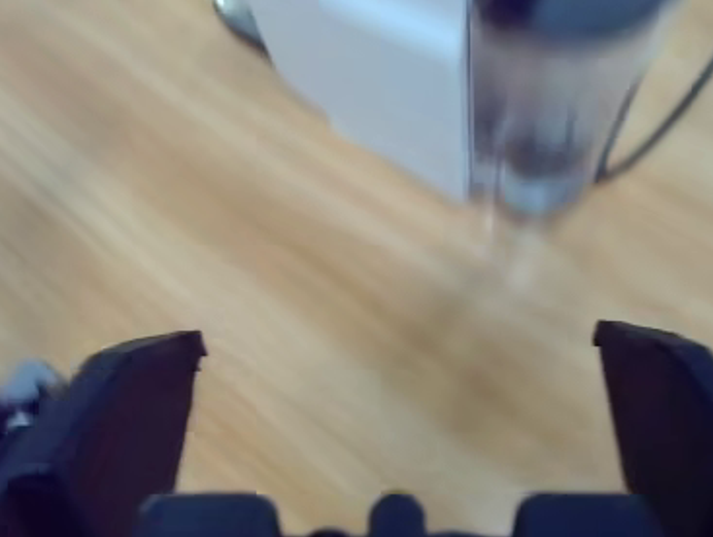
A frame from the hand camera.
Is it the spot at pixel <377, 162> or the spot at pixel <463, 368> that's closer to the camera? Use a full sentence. Of the spot at pixel <377, 162> and the spot at pixel <463, 368>, the one in front from the camera's view is the spot at pixel <463, 368>.
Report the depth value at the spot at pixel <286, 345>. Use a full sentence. The camera depth at the spot at pixel <286, 345> is 406 mm.
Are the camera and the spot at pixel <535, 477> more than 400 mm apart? no
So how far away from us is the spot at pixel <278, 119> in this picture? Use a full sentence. Relative to the camera, the spot at pixel <278, 119> sits at a depth of 475 mm.
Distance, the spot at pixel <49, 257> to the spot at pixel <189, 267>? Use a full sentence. Measured in 3D, the distance from the spot at pixel <49, 257> to the spot at pixel <189, 267> is 116 mm.
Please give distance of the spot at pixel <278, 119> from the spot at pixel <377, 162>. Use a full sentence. distance from the spot at pixel <278, 119> to the spot at pixel <377, 162> is roughly 89 mm
